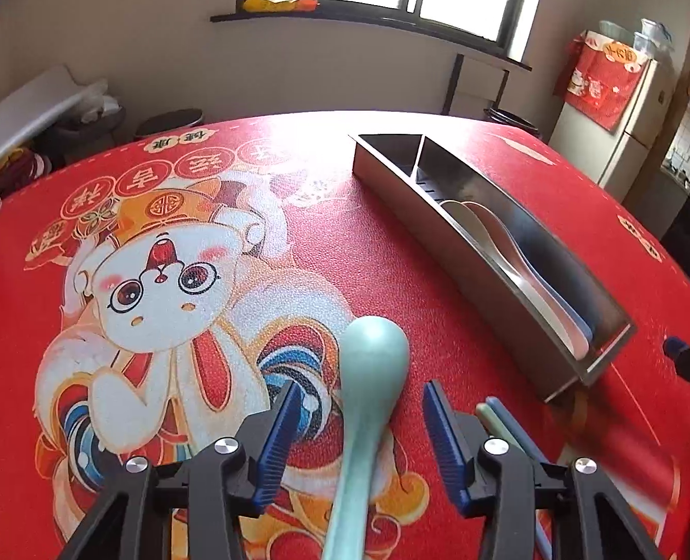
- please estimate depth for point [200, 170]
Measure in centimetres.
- Estimated at 29.4 cm.
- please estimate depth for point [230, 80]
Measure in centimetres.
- Estimated at 89.8 cm.
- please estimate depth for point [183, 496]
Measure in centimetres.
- Estimated at 6.0 cm.
